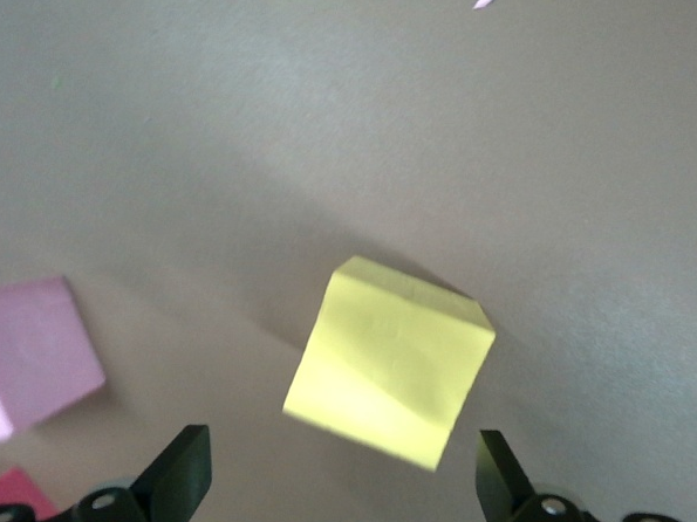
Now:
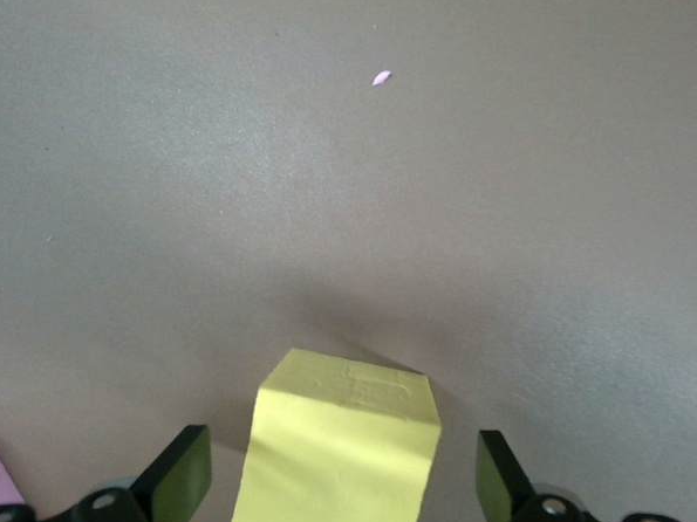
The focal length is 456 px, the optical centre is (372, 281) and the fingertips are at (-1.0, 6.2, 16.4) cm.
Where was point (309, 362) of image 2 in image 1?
[373, 267]
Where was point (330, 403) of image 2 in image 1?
[397, 296]
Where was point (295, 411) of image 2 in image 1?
[364, 297]
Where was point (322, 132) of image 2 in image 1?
[416, 52]
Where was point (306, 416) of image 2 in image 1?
[372, 303]
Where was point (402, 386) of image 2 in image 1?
[456, 303]
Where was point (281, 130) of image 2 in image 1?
[376, 43]
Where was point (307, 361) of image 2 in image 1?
[370, 266]
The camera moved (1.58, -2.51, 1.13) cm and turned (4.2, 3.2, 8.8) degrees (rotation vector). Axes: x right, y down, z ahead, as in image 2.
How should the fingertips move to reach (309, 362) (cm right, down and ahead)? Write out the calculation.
Same point in image 1: (373, 267)
Lens distortion: small
With the camera's turn undone = (373, 267) rotated by (-4.2, -3.2, -8.8) degrees = (348, 302)
Shift in y = 302 - 362 = -60 px
Pixels from centre = 302 - 281 = 21 px
Depth = (focal length × move down - pixels from centre × move ahead) / shift = (456 × (-2.51) - 21 × 1.13) / (-60) = (-1144.56 - 23.73) / (-60) = -1168.29 / (-60) = 19.5 cm
Right of the camera = (x - centre x) × depth / focal length = (309 - 372) × 19.5 / 456 = -2.7 cm
Down from the camera = (y - centre y) × depth / focal length = (362 - 281) × 19.5 / 456 = 3.5 cm
Offset = (right, down, depth) - fingertips = (-2.7, 3.5, 19.5) - (-1.0, 6.2, 16.4) = (-1.7, -2.7, 3.1) cm
Between the fingers? no
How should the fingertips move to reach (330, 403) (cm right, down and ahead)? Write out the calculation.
Same point in image 1: (397, 296)
Lens distortion: small
With the camera's turn undone = (397, 296) rotated by (-4.2, -3.2, -8.8) degrees = (376, 327)
Shift in y = 327 - 403 = -76 px
Pixels from centre = 327 - 281 = 46 px
Depth = (focal length × move down - pixels from centre × move ahead) / shift = (456 × (-2.51) - 46 × 1.13) / (-76) = (-1144.56 - 51.98) / (-76) = -1196.54 / (-76) = 15.7 cm
Right of the camera = (x - centre x) × depth / focal length = (330 - 372) × 15.7 / 456 = -1.4 cm
Down from the camera = (y - centre y) × depth / focal length = (403 - 281) × 15.7 / 456 = 4.2 cm
Offset = (right, down, depth) - fingertips = (-1.4, 4.2, 15.7) - (-1.0, 6.2, 16.4) = (-0.4, -2.0, -0.7) cm
Between the fingers? no
